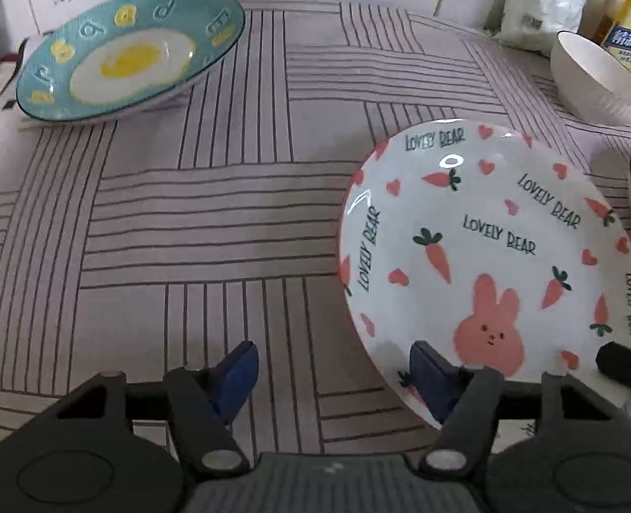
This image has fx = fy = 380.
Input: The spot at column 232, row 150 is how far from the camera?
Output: About 23.3 centimeters from the camera.
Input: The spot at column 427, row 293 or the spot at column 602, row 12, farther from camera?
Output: The spot at column 602, row 12 is further away.
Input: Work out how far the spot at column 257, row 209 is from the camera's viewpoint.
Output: About 21.3 centimeters from the camera.
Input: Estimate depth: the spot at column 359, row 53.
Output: It's about 29.8 centimeters away.
